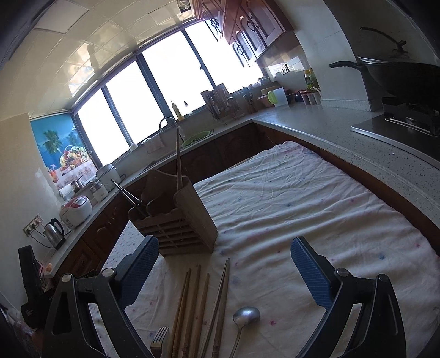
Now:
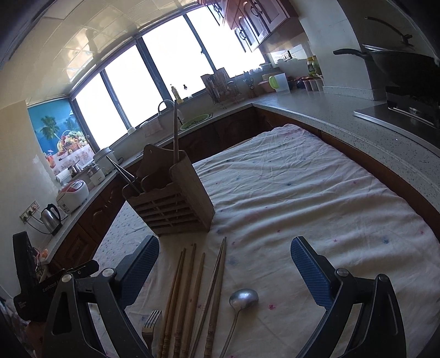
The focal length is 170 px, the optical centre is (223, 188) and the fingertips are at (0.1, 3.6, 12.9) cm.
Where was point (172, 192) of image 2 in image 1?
[177, 217]
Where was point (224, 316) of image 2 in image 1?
[229, 332]
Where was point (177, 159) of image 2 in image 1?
[180, 185]
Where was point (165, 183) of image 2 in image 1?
[170, 209]
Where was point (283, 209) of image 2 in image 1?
[283, 230]
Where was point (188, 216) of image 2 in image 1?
[192, 239]
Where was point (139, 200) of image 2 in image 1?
[145, 224]
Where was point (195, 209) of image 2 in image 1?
[199, 232]
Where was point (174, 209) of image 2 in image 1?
[179, 232]
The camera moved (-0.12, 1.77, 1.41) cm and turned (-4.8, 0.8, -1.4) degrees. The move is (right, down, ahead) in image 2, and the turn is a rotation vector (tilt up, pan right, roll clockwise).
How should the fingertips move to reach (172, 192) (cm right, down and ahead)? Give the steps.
In image 1: (177, 217)
Lens distortion: small
With the camera's turn undone = (177, 217) rotated by (4.8, -0.8, 1.4) degrees = (174, 201)
Shift in y = 201 - 192 = 9 px, too small to triangulate
Depth ≈ 27.3 cm
Right of the camera ≈ -8.4 cm
Down from the camera ≈ 0.5 cm
From the fingertips = (right, down, depth) - fingertips = (-8.4, 0.5, 27.3) - (0.1, 3.6, 12.9) = (-8.5, -3.1, 14.4) cm
Would the fingertips close on that exact spot? no
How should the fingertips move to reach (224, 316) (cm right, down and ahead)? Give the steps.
In image 1: (229, 332)
Lens distortion: too large to triangulate
Depth ≈ 16.7 cm
Right of the camera ≈ 0.2 cm
Down from the camera ≈ 15.8 cm
From the fingertips = (right, down, depth) - fingertips = (0.2, 15.8, 16.7) - (0.1, 3.6, 12.9) = (0.1, 12.2, 3.8) cm
Would the fingertips close on that exact spot? no
